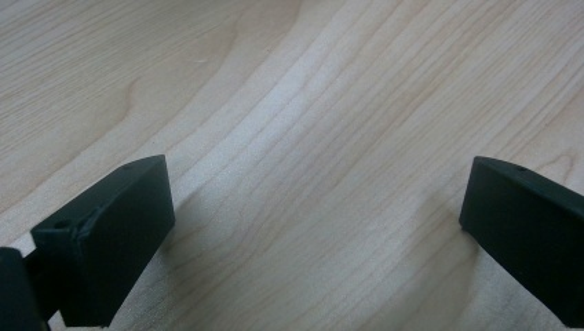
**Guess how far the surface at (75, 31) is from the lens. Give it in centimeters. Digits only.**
13.3

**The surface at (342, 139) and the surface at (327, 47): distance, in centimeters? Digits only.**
4.6

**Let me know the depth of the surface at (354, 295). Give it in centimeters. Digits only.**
8.8

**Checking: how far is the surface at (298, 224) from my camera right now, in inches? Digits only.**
3.8

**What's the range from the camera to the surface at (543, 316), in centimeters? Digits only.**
8.4

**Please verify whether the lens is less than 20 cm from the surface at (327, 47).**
Yep.

